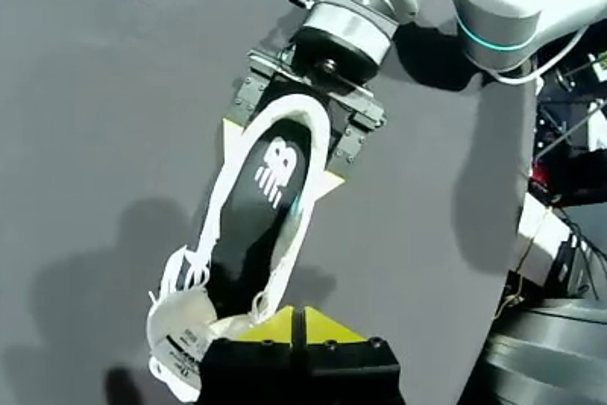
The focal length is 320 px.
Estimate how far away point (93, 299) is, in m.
0.26
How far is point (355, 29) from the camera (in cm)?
19.7
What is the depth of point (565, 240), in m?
0.75
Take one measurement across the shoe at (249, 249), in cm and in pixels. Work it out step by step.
Real size ~ 7.4 cm
Edge pixels: (203, 224), (291, 273)
Apparent size = sqrt((291 - 203)**2 + (273 - 224)**2) = 101 px
